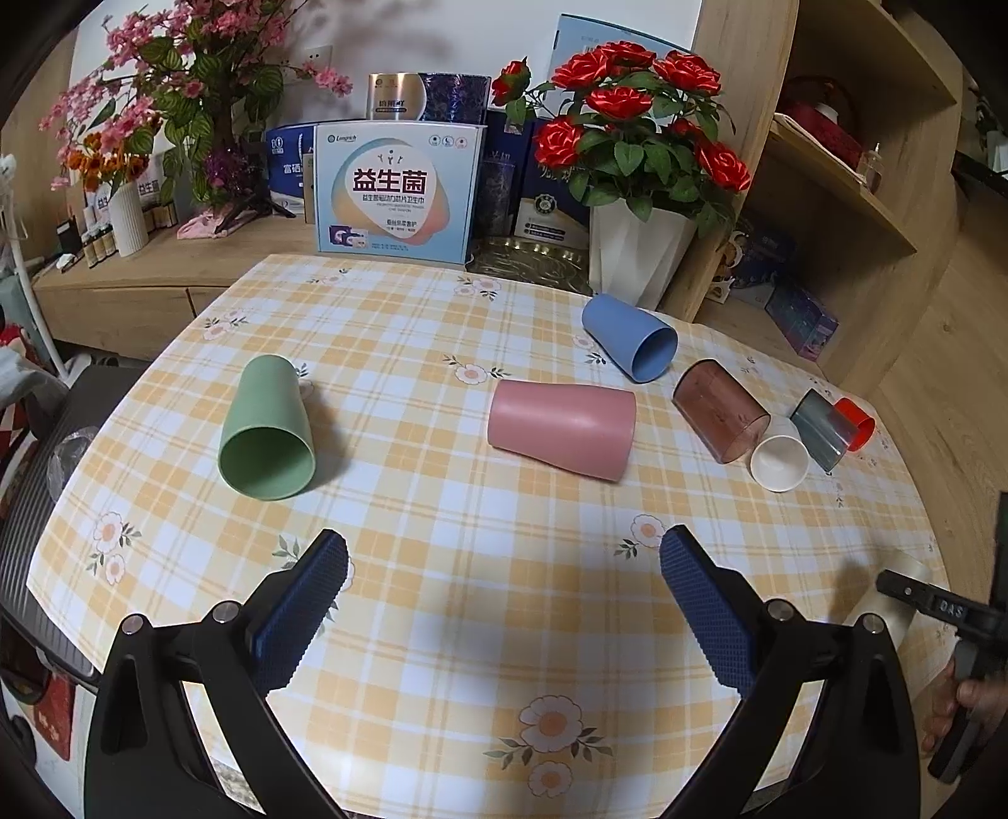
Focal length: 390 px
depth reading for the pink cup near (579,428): 26.7 cm
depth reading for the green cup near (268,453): 25.8 cm
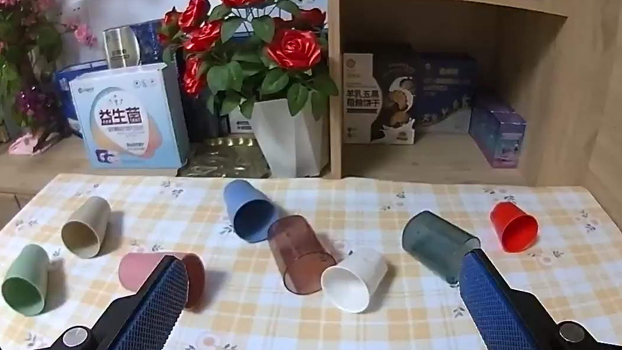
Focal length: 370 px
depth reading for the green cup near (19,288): 38.1 cm
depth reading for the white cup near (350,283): 42.3 cm
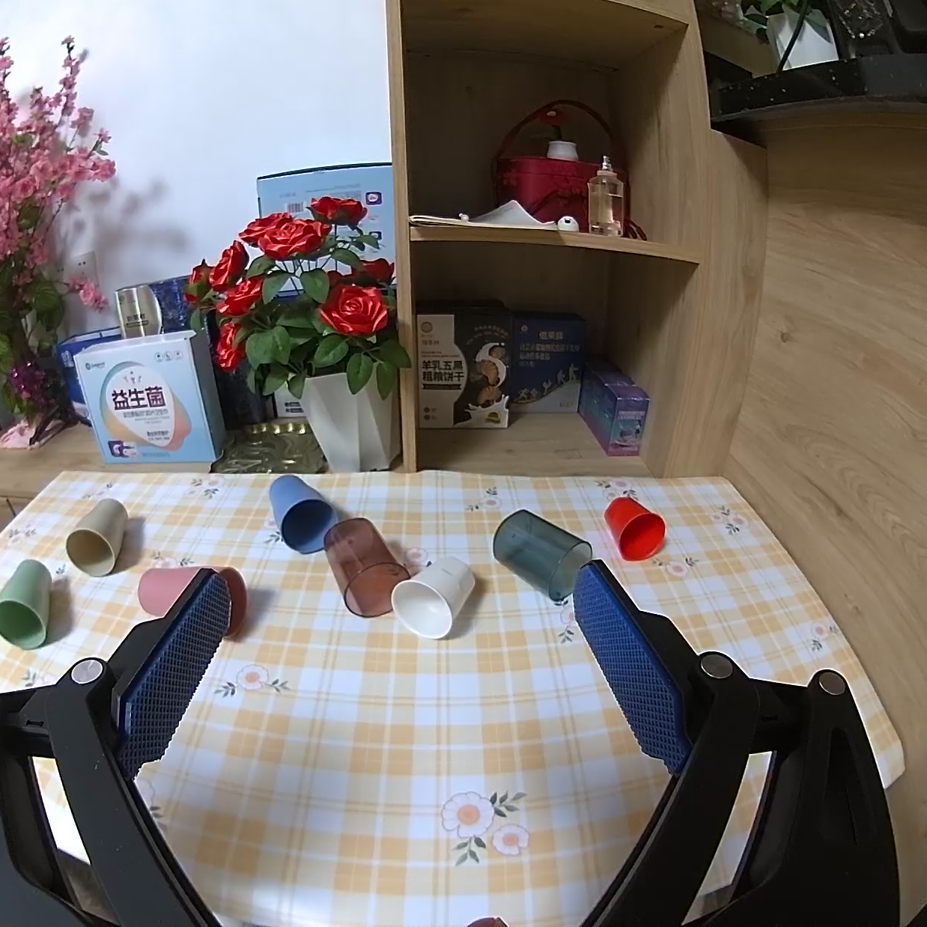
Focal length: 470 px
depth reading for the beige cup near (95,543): 50.3 cm
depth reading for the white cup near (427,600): 42.7 cm
